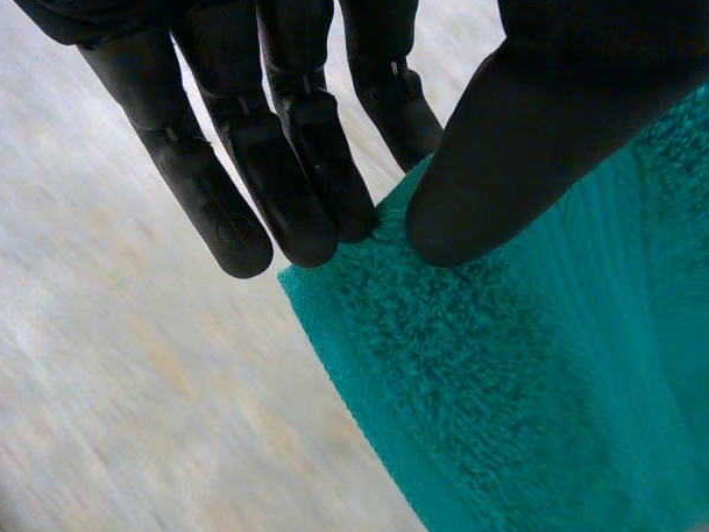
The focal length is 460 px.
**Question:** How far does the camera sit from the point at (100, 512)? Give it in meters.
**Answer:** 0.468

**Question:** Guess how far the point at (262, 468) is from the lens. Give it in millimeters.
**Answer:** 453

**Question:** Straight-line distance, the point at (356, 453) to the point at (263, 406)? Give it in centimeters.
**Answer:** 10.6

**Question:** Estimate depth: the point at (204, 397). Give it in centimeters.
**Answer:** 48.0

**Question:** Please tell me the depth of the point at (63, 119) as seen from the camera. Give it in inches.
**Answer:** 24.9

